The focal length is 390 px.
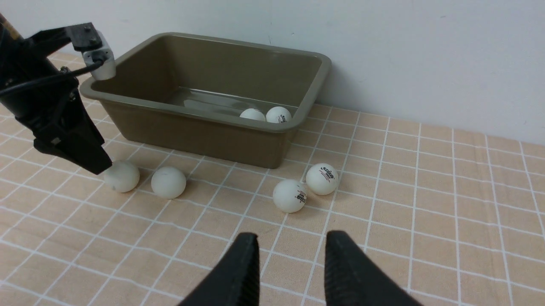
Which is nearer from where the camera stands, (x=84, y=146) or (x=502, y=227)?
(x=84, y=146)

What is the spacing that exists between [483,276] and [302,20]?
0.429 meters

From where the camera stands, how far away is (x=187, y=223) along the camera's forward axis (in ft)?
1.474

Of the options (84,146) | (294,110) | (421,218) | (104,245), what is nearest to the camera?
(84,146)

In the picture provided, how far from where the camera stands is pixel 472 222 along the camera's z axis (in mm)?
456

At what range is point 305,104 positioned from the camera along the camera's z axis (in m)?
0.486

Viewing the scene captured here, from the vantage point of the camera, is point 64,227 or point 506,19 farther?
point 506,19

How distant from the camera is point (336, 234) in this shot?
0.113 meters

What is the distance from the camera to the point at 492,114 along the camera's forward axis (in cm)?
58.3

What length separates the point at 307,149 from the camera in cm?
56.6

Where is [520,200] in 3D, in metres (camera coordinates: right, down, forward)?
(0.299, 0.051, 0.486)

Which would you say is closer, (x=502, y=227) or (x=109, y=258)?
(x=109, y=258)

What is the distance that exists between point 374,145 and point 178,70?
1.209 ft

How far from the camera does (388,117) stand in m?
0.635

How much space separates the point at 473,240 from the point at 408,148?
0.575 ft

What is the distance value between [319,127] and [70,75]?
36.3 centimetres

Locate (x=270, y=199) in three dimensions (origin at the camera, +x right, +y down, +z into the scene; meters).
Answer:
(-0.014, 0.050, 0.481)

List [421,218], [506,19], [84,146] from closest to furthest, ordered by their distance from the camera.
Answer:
[84,146], [421,218], [506,19]

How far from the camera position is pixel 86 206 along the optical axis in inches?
18.60

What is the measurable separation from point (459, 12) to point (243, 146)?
338mm

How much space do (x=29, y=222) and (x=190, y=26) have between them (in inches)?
15.90

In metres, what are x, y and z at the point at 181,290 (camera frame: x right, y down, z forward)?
(-0.098, 0.129, 0.382)

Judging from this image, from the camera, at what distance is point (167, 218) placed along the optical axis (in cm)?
45.7
